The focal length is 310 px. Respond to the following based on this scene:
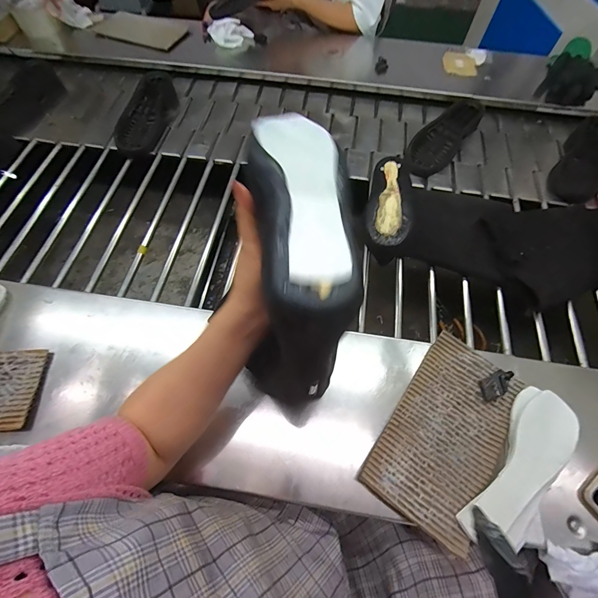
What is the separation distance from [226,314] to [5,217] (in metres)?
0.658

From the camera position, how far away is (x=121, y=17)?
0.842 meters

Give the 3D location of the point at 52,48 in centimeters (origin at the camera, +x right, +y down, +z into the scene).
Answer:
(-69.7, -71.0, 88.9)

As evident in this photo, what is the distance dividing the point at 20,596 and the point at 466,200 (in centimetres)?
82.7

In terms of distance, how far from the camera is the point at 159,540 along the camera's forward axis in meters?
0.237

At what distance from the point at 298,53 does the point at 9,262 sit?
92.6cm

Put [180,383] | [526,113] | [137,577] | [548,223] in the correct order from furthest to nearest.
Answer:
[526,113] → [548,223] → [180,383] → [137,577]

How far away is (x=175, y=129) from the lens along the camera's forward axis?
2.553ft

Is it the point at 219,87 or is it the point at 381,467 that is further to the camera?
the point at 219,87

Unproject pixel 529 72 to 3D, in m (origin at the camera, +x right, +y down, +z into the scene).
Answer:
(1.174, -1.152, 1.598)

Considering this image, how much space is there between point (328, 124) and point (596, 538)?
0.911 metres

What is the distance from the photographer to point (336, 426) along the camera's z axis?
0.948 metres

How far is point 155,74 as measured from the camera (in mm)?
811

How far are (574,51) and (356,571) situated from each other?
1.264 metres

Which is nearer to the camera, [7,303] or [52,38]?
[7,303]

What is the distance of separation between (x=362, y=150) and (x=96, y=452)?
771 millimetres

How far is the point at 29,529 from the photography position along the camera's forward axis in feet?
0.606

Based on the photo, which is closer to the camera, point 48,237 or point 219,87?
point 48,237

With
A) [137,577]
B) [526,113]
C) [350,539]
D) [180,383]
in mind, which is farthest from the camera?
[526,113]

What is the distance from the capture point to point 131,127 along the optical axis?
765mm

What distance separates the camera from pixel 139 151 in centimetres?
72.1

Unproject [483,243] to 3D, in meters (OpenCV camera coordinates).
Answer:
(0.363, -0.109, 0.618)

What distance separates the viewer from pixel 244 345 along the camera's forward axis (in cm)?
32.9
